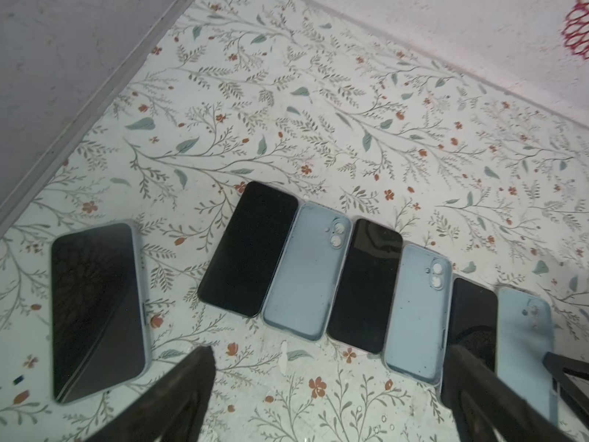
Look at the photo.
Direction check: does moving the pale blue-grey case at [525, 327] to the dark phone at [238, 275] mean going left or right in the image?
left
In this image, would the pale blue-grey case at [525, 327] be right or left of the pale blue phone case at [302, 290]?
right
